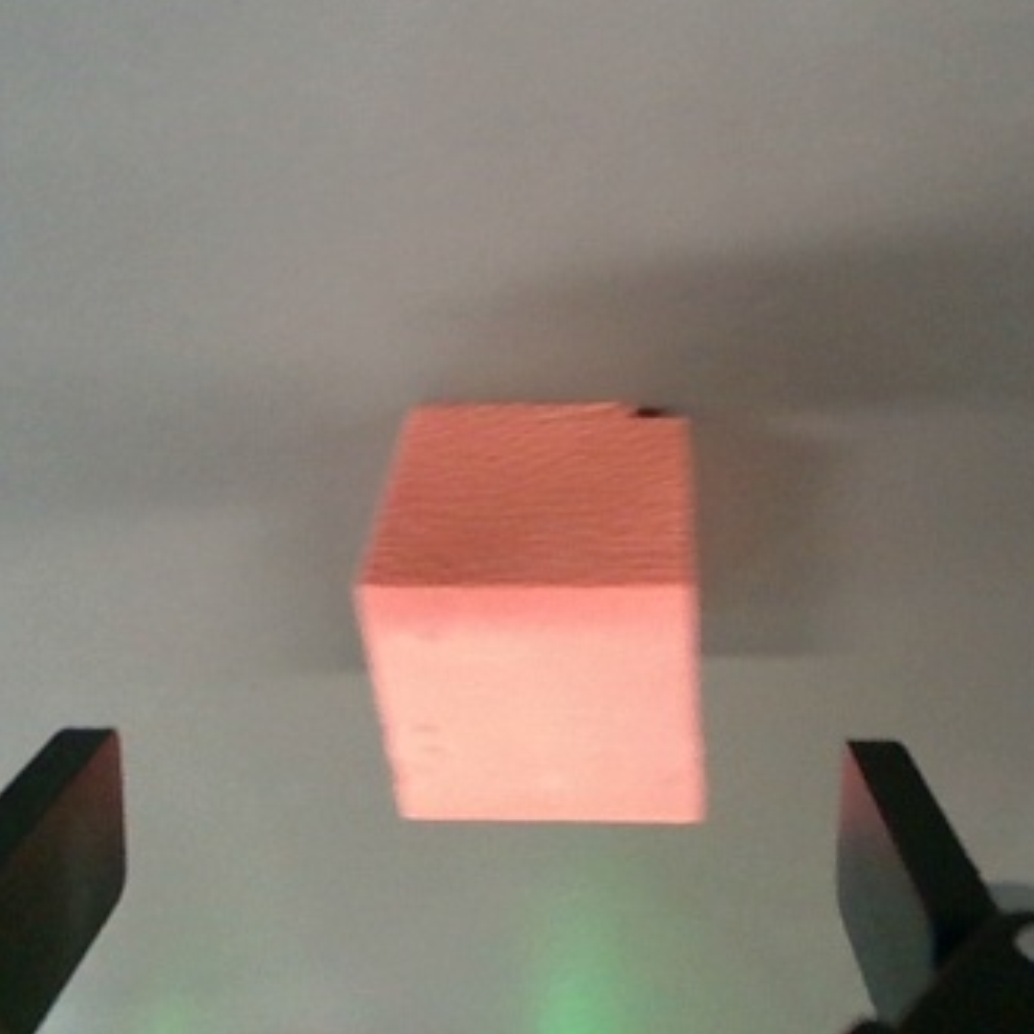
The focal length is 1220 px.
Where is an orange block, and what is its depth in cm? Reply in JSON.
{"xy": [535, 617], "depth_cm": 21.7}
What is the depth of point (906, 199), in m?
0.235
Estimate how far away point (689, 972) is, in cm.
36.2
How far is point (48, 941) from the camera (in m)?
0.129
